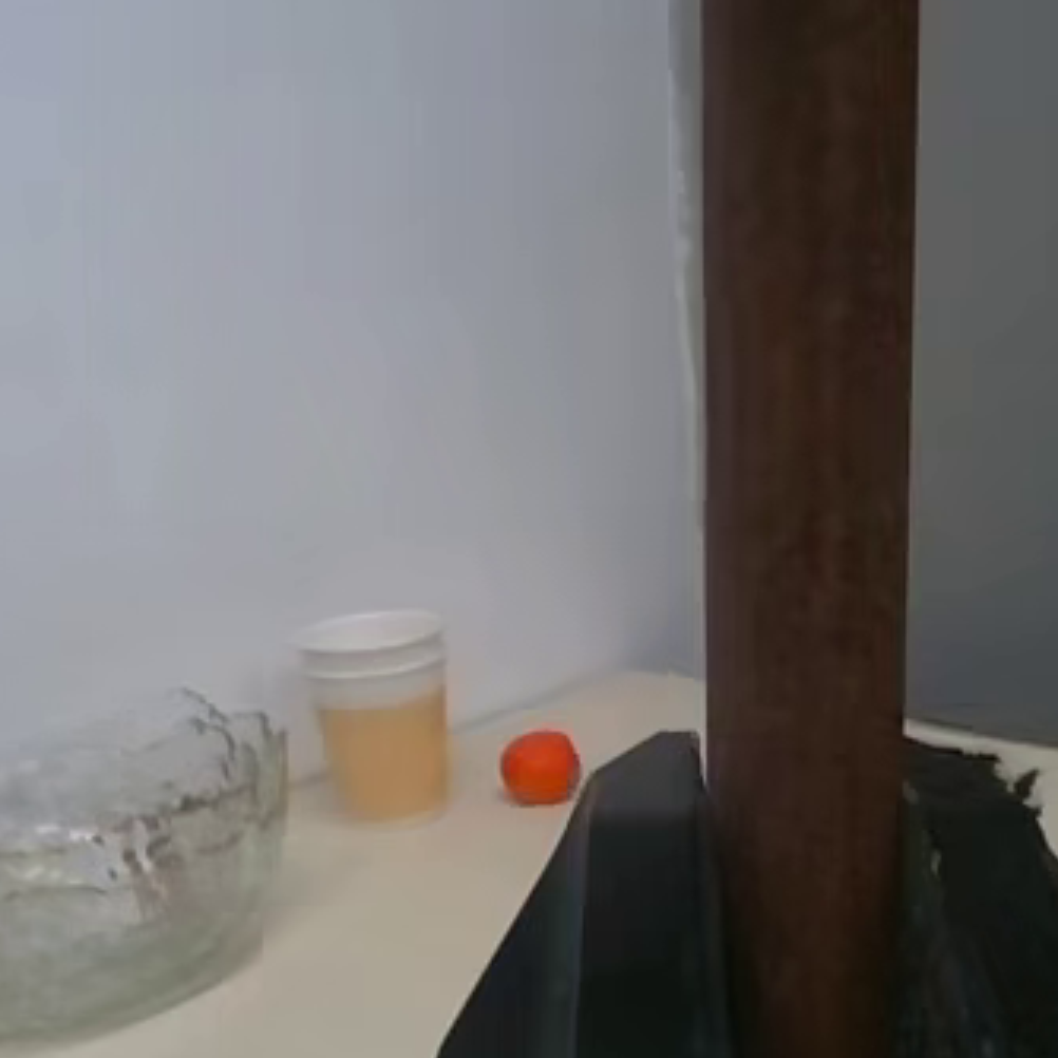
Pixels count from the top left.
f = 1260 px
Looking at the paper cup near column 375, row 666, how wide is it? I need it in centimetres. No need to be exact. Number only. 6
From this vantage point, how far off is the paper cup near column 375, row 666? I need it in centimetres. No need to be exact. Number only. 61
